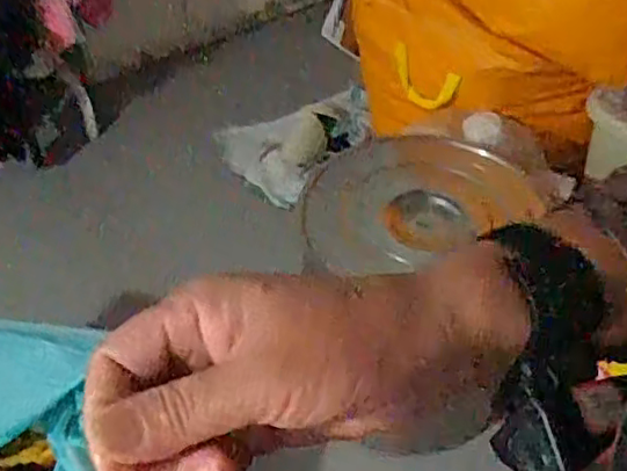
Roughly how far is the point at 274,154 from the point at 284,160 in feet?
0.11

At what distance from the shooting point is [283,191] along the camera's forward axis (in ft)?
6.68

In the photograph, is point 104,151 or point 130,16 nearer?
point 130,16

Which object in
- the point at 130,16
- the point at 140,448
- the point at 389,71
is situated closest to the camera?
the point at 140,448

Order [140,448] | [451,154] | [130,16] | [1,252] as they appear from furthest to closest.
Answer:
[1,252] → [130,16] → [451,154] → [140,448]

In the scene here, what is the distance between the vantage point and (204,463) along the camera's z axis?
0.25m

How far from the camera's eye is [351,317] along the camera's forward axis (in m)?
0.25

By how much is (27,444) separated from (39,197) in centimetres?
98.3

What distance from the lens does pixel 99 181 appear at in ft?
6.79

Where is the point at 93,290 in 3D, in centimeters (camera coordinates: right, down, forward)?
(-63.3, 15.8, 209.8)

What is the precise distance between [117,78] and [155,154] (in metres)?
0.23

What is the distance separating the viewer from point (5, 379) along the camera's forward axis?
1.13 meters

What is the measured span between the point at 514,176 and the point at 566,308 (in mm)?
1076

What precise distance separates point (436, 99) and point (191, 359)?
4.811 ft

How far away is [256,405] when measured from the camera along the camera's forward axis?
0.25m

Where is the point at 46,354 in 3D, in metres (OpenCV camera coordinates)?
(-0.409, 0.182, 1.119)

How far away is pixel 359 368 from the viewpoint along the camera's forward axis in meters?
0.25

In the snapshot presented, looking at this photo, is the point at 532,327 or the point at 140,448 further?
the point at 532,327

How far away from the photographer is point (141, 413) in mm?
245

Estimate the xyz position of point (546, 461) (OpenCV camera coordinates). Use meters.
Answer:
(0.088, 0.085, 0.274)

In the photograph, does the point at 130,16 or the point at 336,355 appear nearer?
the point at 336,355

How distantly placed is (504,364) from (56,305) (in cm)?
197.8

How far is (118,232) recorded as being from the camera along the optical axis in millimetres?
2079
